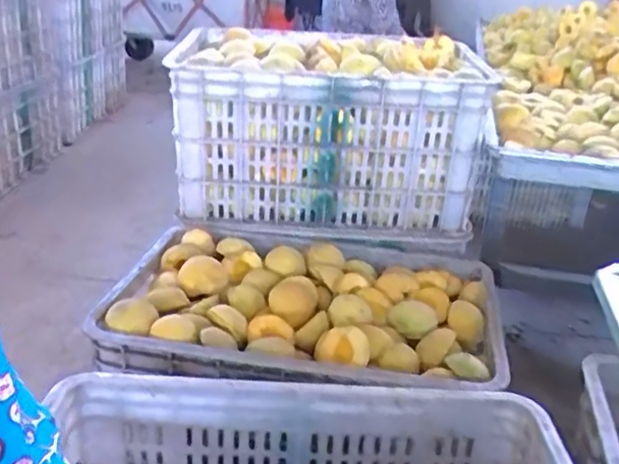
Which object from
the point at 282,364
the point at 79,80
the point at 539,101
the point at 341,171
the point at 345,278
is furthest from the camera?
the point at 79,80

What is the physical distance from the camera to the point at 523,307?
1.416 m

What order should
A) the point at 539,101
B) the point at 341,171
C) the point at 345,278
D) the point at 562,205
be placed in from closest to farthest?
the point at 345,278, the point at 341,171, the point at 539,101, the point at 562,205

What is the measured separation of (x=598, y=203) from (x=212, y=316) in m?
1.545

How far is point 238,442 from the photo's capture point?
0.739 meters

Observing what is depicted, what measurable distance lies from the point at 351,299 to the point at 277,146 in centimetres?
30.3

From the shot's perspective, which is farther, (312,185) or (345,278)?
(312,185)

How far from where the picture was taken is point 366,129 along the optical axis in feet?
3.483

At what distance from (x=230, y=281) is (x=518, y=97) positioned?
90.5cm

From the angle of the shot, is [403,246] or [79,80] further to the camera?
[79,80]

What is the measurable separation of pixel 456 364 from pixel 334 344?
152 mm

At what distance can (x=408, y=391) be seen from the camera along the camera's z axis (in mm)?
736

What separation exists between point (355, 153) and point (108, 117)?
77.09 inches

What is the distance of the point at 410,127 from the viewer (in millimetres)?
1079

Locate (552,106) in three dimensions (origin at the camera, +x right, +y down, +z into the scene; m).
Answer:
(0.505, -0.261, 1.362)

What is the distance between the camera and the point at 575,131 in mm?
1249

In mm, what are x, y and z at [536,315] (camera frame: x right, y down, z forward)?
(488, 181, 1411)

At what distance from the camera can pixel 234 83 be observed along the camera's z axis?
1.037 m

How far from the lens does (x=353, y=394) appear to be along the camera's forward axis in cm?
73.2

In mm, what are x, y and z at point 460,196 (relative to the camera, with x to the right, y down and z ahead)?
(257, -60, 1115)

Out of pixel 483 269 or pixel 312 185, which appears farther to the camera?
pixel 312 185

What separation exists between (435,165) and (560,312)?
0.518 metres

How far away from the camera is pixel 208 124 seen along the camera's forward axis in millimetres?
1065
